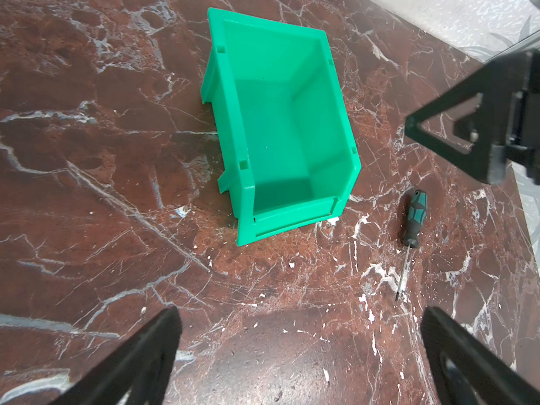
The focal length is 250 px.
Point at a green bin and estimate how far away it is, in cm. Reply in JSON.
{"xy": [271, 89], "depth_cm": 30.8}
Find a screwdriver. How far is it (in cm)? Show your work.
Pixel: (419, 202)
Edge pixels: (395, 298), (422, 191)
Apparent size = sqrt((422 - 395)^2 + (298 - 191)^2) = 110 px
Physical size: about 15.0 cm
Depth = focal length * physical size / apparent size = 250 * 15.0 / 110 = 34.1 cm
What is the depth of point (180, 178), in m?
0.236
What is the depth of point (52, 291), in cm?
17.9
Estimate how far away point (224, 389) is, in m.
0.218
